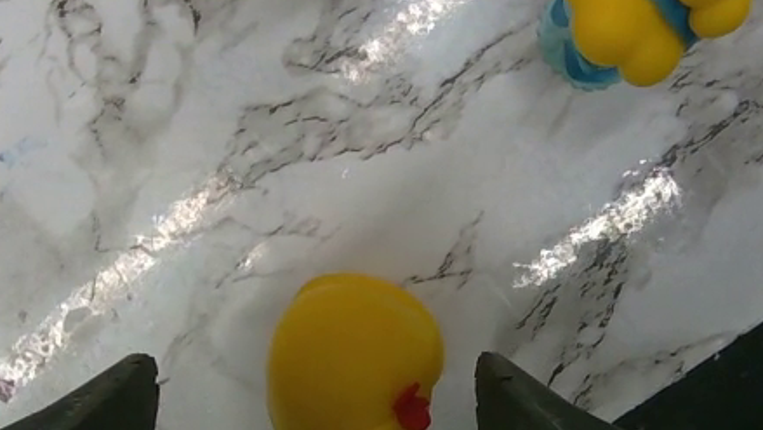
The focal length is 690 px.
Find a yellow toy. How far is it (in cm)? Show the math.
Position in the image: (357, 350)
Edges: (269, 360), (430, 396)
Span in pixels = √((430 − 269)² + (396 − 360)²) = 165 px
Actual span ≈ 3.3 cm
Depth = focal length × actual span / span in pixels = 690 × 3.3 / 165 = 13.8 cm
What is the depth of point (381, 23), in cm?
17.0
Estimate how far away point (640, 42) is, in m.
0.124
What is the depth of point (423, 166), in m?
0.175
